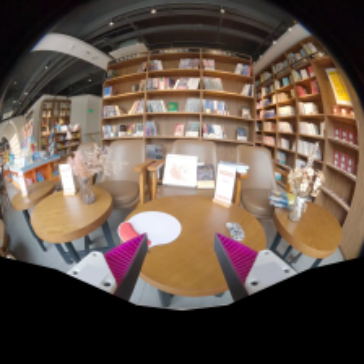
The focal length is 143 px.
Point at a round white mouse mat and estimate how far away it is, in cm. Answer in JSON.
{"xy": [155, 226], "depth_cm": 56.0}
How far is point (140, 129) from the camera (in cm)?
220.4
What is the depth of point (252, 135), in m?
2.073
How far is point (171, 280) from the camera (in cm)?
32.6
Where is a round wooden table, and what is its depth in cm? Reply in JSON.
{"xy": [192, 257], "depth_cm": 41.6}
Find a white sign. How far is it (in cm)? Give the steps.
Location: (181, 169)
Endpoints: (165, 169), (196, 172)
Apparent span = √((196 − 165)² + (172 − 169)²) = 31 px
Physical span ≈ 28.6 cm
Depth = focal length × physical span / apparent span = 143 × 28.6 / 31 = 131.9 cm
